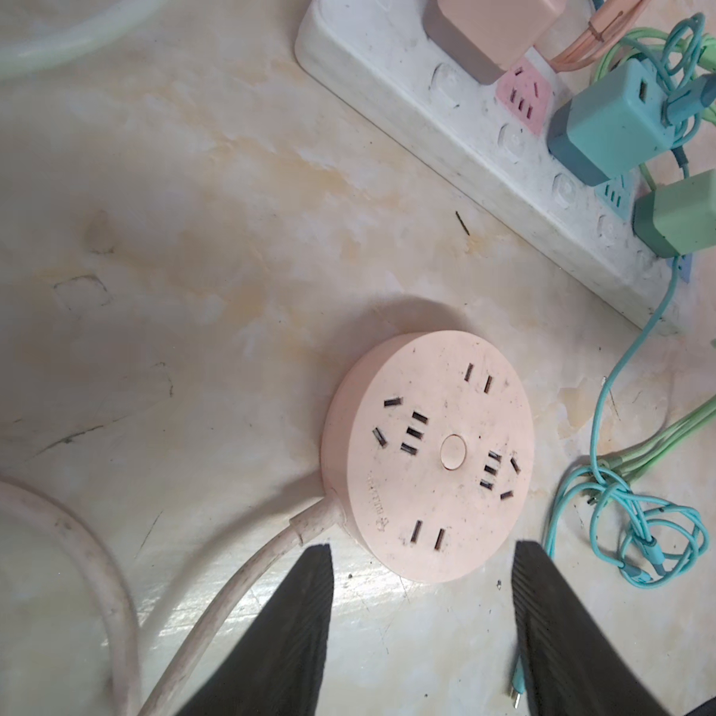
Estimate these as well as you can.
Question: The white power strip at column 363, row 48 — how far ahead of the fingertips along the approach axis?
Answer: 13 cm

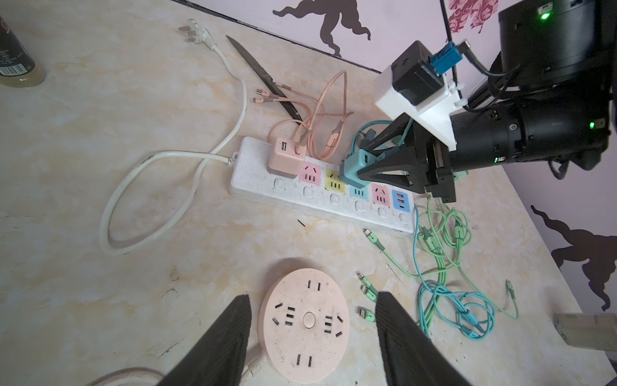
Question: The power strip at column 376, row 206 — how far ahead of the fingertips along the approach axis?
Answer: 23 cm

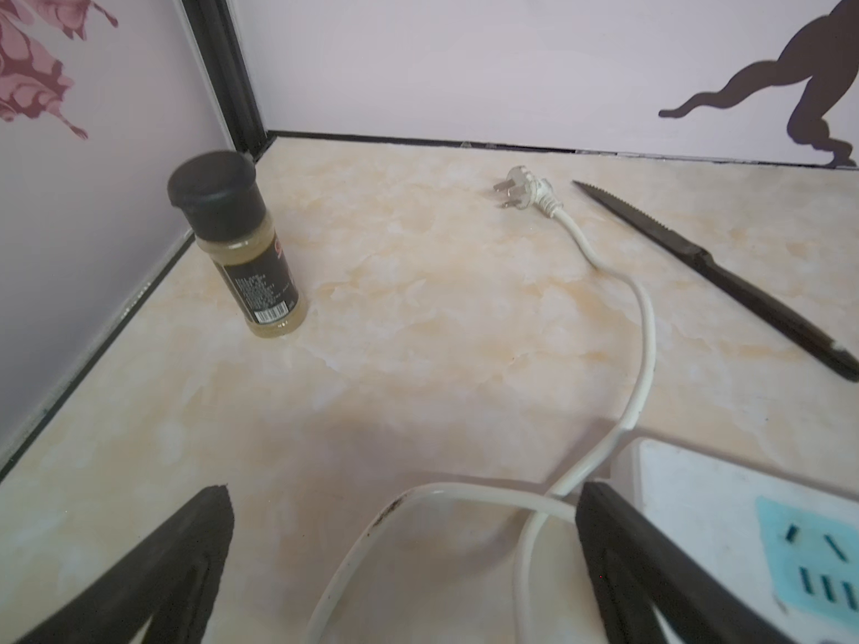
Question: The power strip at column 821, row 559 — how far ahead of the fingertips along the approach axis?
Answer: 2 cm

